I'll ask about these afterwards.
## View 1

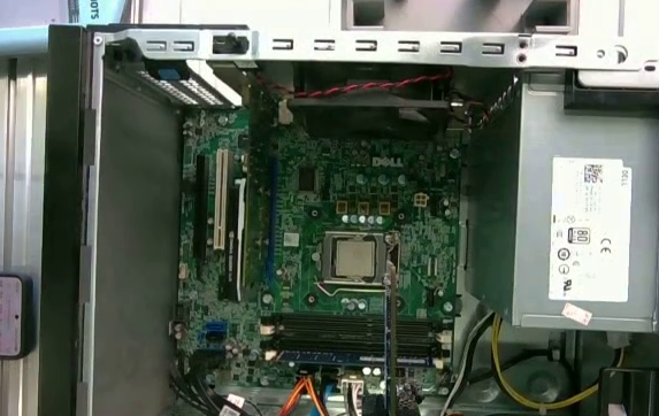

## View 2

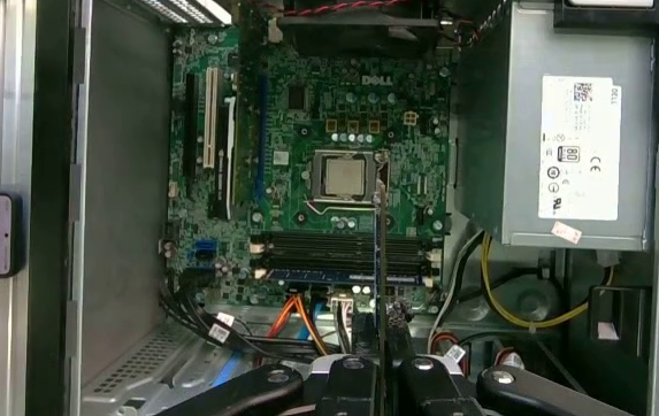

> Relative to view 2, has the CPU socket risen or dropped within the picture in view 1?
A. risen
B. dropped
B. dropped
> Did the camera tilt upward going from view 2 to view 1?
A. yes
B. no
A. yes
